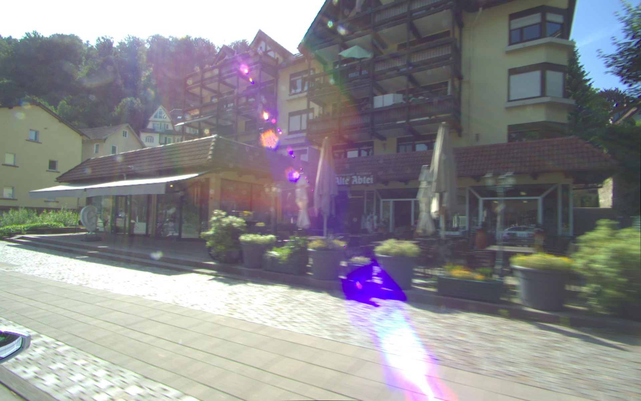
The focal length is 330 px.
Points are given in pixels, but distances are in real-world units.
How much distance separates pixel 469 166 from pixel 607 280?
1011cm

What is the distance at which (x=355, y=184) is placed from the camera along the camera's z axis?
1619 centimetres

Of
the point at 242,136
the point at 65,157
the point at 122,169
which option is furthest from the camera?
the point at 65,157

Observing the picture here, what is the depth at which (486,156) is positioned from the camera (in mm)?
14093

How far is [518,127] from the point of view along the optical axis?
15942 millimetres

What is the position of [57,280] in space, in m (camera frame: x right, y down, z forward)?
(-6.01, 1.62, 7.48)

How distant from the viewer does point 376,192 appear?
17.4 m

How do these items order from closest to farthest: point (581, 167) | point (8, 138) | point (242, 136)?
point (581, 167)
point (242, 136)
point (8, 138)

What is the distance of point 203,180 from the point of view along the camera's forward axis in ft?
48.4

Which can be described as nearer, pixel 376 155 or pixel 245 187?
pixel 245 187

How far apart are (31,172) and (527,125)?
168 ft

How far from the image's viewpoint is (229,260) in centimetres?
872

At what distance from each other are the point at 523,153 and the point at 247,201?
12.4m

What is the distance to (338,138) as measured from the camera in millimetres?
19182

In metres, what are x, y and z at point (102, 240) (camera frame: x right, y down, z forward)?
(-9.79, 1.45, 14.68)

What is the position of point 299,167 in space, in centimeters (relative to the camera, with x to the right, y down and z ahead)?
(-120, -210, 1844)

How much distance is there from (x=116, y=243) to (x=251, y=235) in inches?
314

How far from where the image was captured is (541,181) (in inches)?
530

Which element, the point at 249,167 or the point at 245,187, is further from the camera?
the point at 245,187

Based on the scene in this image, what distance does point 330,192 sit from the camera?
12.2 metres

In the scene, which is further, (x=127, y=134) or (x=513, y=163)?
(x=127, y=134)

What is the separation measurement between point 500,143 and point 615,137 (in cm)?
1520

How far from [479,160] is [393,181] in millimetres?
3746
